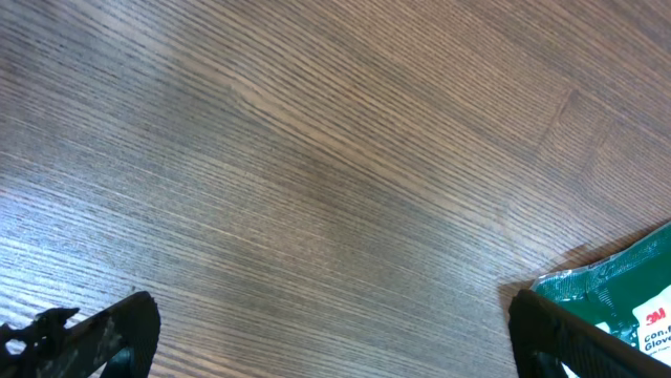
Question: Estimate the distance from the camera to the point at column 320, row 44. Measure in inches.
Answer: 6.5 inches.

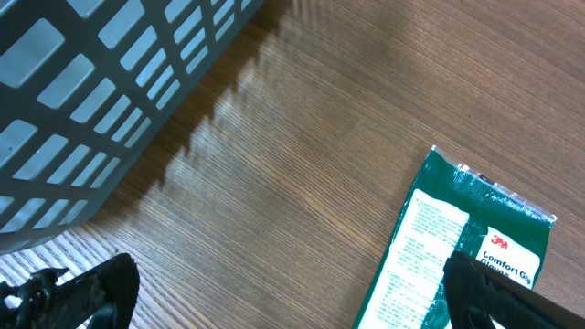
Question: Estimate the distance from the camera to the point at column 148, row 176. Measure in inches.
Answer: 10.5 inches.

